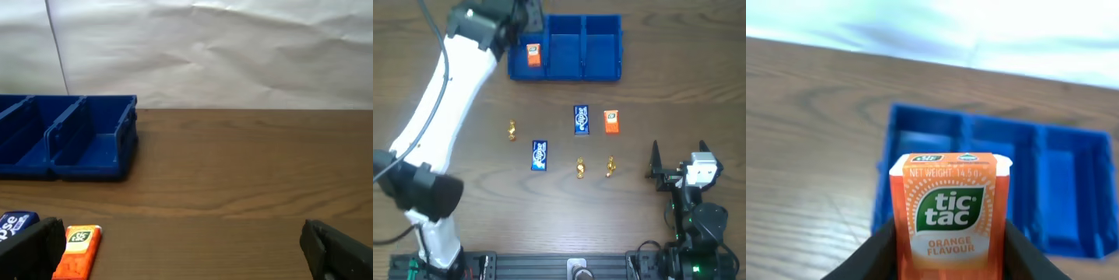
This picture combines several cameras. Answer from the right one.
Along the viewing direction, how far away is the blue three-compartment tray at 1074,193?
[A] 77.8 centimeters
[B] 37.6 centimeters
B
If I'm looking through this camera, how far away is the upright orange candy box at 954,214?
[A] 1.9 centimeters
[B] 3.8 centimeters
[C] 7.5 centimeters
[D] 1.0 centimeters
C
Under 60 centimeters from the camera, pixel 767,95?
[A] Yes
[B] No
A
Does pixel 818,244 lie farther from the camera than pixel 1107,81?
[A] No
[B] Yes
A
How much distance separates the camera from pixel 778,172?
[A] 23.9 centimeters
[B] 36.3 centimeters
B
